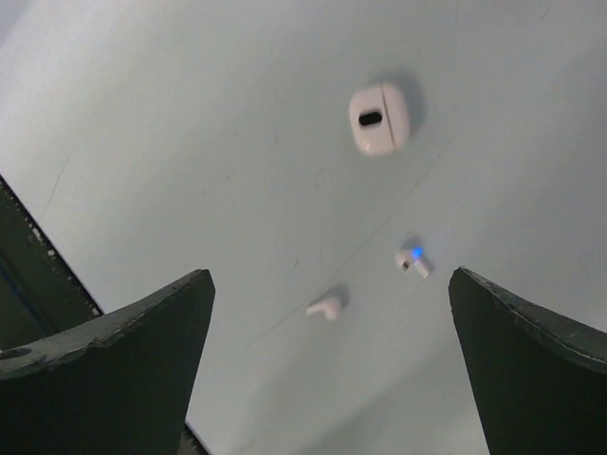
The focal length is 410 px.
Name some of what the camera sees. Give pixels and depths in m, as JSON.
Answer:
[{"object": "blue light", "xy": [417, 251], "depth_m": 0.327}]

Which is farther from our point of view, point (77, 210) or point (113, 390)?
point (77, 210)

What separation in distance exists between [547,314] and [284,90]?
30.5 centimetres

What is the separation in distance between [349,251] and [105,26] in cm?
31.7

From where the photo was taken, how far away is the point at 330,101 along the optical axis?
13.54 inches

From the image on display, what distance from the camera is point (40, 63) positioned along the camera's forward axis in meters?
0.42

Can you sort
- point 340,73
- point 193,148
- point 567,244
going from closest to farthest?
point 567,244, point 340,73, point 193,148

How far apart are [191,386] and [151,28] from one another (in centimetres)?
36.6

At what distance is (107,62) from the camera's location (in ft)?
1.32

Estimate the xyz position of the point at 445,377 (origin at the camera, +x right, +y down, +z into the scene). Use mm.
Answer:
(116, 123, 325)

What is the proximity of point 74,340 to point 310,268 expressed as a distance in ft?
0.90

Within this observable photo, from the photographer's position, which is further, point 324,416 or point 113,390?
point 324,416

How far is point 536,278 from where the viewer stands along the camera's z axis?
0.996ft

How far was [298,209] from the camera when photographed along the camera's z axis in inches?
13.96

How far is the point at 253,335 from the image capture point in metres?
0.37

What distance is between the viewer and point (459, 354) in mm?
321

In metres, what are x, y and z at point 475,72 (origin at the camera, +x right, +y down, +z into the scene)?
(0.136, -0.122, 0.312)

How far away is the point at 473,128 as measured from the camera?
313mm
